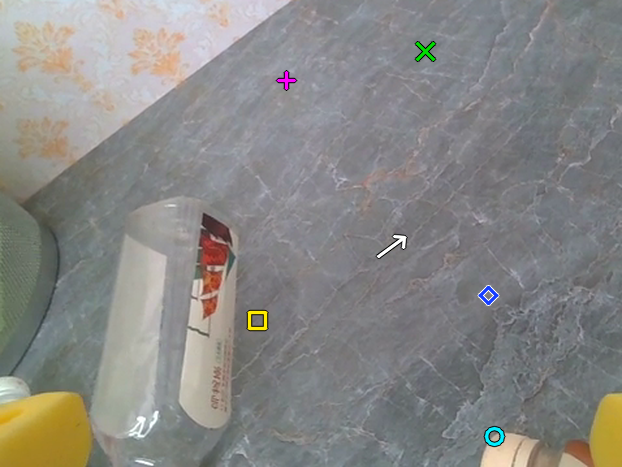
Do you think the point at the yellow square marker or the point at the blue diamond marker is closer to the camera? Between the point at the yellow square marker and the point at the blue diamond marker, the one that comes first in depth is the point at the blue diamond marker.
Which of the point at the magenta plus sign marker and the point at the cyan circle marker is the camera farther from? Depth comparison of the point at the magenta plus sign marker and the point at the cyan circle marker: the farther is the point at the magenta plus sign marker.
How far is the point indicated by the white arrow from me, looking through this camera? The point indicated by the white arrow lies at roughly 11.7 inches from the camera.
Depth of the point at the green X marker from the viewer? The distance between the camera and the point at the green X marker comes out to 14.5 inches.
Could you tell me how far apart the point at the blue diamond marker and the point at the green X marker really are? The segment joining the point at the blue diamond marker and the point at the green X marker has a length of 8.0 inches.
